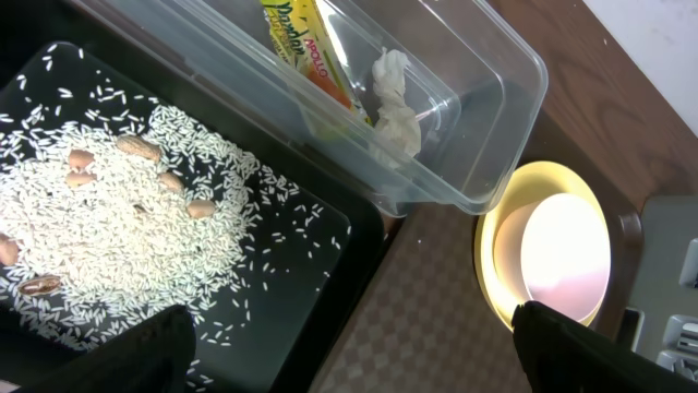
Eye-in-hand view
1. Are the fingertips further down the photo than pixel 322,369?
No
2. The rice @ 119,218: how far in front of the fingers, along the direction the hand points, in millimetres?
About 136 millimetres
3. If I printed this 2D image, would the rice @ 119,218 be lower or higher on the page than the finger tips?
Higher
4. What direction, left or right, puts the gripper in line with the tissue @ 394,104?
Right
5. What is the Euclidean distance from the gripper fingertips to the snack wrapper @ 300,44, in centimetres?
About 24.6 centimetres
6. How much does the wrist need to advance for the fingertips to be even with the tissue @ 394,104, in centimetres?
About 22.6 centimetres
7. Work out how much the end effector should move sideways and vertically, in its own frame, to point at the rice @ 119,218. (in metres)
0.156 metres left, 0.045 metres down
